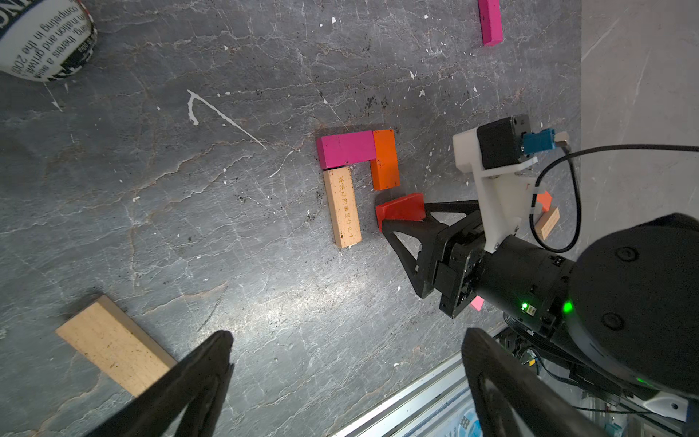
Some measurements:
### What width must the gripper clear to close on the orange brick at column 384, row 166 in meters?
0.032

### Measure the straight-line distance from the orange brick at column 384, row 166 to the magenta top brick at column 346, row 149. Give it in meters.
0.050

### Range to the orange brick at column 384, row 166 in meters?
0.269

